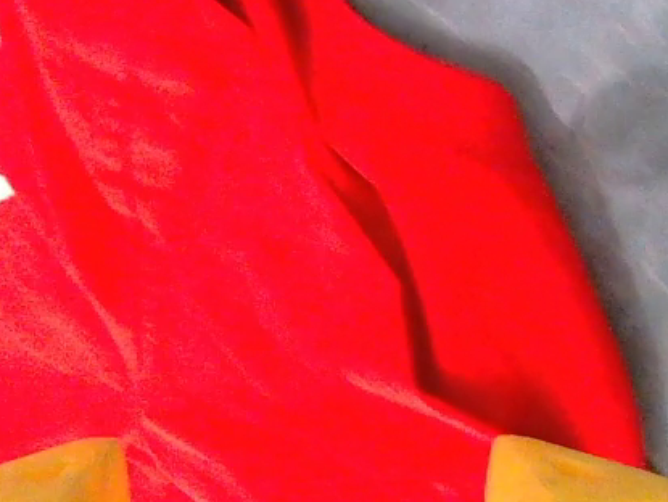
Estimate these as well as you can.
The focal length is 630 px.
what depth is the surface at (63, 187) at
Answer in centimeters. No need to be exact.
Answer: About 23 cm.
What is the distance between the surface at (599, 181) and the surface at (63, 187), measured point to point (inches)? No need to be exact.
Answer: About 7 in.
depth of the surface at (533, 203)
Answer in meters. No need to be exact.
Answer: About 0.15 m.
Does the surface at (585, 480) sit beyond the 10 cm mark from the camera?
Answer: Nope.
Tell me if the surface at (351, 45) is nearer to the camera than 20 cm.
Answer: Yep.
